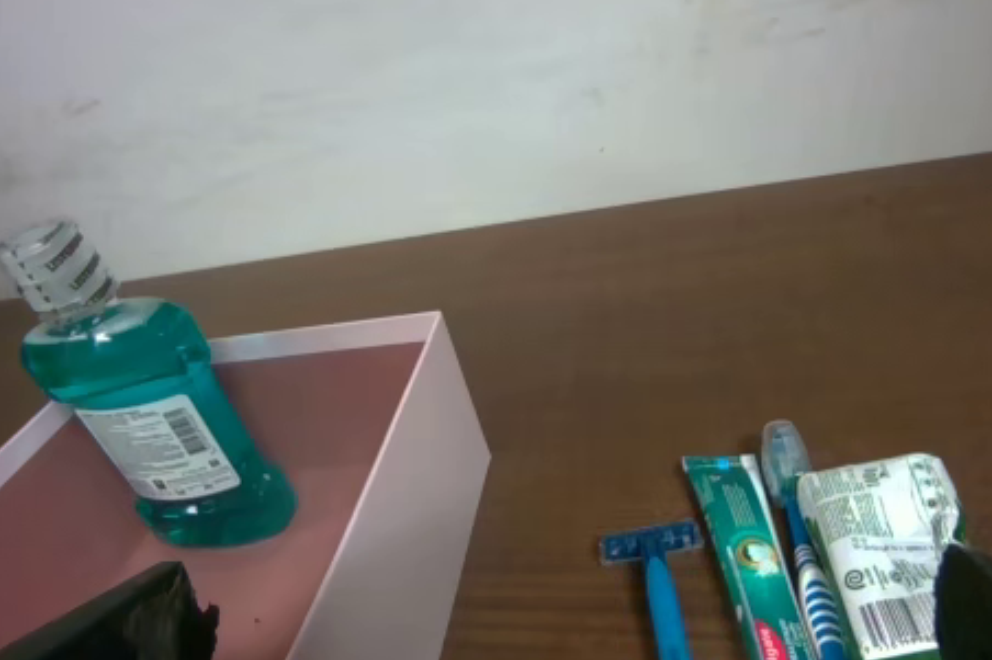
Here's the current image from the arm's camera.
What is the current distance between the fingertips and the packet @ 885,562? Give it in centimetres.
Answer:
19.2
how far ahead along the gripper direction is the teal bottle @ 161,441
Give it in centimetres.
Answer:
19.6
How far in front of the tool tip does the toothpaste tube @ 742,562 sit along the tool axis, ignoring sideways offset? Give it in centimetres.
Answer:
13.9
